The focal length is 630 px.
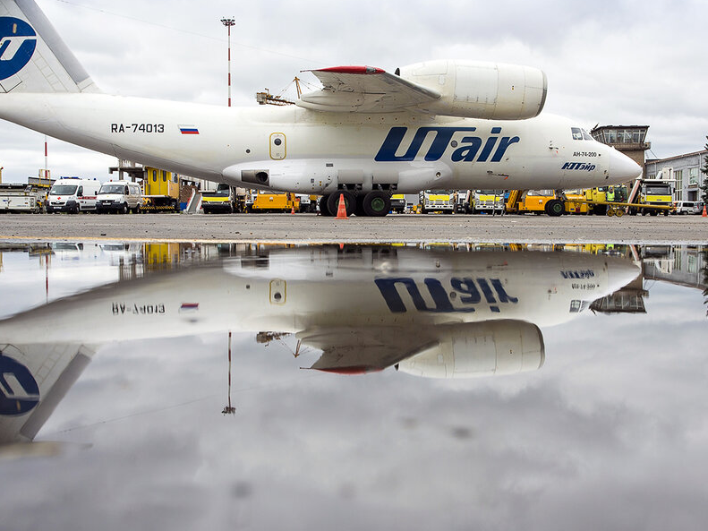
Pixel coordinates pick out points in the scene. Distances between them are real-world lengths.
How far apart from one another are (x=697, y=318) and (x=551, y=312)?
603 mm

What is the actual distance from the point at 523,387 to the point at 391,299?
1.38 m

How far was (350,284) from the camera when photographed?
139 inches

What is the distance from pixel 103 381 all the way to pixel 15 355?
0.45m

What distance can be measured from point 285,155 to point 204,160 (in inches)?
75.5

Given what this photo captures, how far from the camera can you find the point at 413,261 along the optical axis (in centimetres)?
489

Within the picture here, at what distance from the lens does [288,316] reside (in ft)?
8.49

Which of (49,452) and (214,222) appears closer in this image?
(49,452)

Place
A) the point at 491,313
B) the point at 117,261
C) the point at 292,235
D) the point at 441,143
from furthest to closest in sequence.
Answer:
the point at 441,143
the point at 292,235
the point at 117,261
the point at 491,313

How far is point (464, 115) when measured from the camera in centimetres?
1469

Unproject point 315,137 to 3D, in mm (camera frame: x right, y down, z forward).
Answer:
(-926, -3119, 15340)

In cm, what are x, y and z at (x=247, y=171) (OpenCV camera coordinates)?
(-258, -229, 1546)

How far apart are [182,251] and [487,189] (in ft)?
41.5

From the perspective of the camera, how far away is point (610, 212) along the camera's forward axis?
27700 mm

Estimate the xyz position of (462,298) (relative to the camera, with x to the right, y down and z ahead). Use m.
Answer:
(0.52, 0.16, 3.02)

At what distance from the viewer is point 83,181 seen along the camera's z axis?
93.1 ft

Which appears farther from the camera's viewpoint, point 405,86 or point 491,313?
point 405,86

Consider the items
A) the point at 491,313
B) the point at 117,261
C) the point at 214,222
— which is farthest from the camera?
the point at 214,222

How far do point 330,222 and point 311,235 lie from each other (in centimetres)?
440

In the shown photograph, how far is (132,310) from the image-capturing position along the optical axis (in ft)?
9.07

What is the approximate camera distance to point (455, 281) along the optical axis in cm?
366

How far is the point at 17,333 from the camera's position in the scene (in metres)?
2.28

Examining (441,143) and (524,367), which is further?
(441,143)
